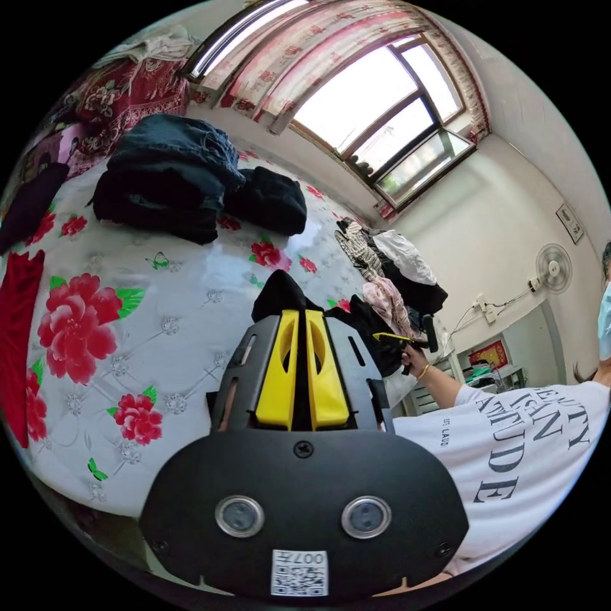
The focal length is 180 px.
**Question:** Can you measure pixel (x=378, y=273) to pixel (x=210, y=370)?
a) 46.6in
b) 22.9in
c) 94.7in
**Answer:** a

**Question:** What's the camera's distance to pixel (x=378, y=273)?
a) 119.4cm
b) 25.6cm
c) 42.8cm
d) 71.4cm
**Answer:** a

